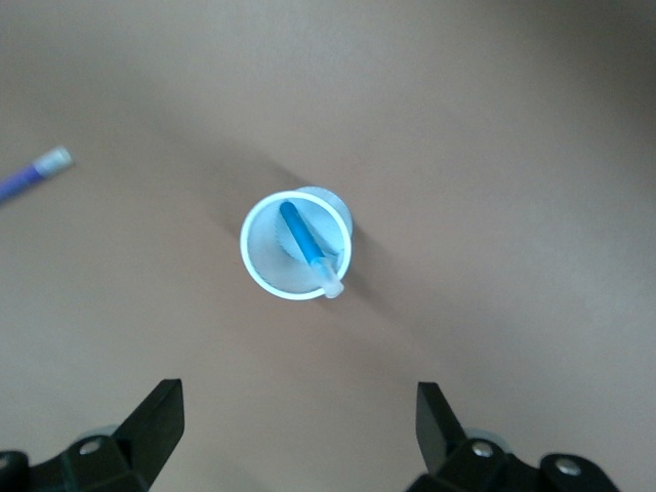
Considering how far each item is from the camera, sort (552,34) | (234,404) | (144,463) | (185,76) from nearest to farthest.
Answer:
(144,463) < (552,34) < (185,76) < (234,404)

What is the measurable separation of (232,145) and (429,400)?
0.34 m

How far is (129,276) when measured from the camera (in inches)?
17.80

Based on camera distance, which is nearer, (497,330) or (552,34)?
(552,34)

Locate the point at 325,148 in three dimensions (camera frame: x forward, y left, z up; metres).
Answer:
(0.394, 0.005, 0.099)

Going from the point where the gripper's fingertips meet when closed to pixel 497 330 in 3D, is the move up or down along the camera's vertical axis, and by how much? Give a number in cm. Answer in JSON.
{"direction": "down", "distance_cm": 2.7}

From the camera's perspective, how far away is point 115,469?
0.10 m

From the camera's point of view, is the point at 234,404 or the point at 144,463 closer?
the point at 144,463

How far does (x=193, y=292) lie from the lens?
44.7 centimetres

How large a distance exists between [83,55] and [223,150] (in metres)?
0.17

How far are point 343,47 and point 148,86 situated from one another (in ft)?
0.66

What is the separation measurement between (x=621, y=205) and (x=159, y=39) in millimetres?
476

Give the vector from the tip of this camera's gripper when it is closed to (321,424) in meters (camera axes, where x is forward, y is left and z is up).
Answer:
(0.302, 0.000, -0.149)

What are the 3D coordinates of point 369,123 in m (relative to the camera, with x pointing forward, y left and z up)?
(0.383, -0.038, 0.120)

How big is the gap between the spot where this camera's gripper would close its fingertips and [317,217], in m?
0.26

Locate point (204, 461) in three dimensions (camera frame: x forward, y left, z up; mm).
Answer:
(499, 160, -271)

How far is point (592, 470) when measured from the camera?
9.5cm

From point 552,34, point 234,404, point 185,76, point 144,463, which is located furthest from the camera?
point 234,404

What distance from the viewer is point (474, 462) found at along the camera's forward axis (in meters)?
0.10

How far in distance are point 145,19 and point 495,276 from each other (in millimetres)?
432

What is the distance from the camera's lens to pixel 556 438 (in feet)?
1.42

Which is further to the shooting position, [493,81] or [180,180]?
[180,180]

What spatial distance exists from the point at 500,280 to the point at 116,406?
0.48m

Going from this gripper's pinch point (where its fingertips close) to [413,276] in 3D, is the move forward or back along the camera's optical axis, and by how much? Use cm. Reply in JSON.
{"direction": "forward", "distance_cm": 24.9}

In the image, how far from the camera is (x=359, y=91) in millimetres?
378

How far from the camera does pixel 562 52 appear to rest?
1.148ft

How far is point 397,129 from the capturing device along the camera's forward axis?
38.1 centimetres
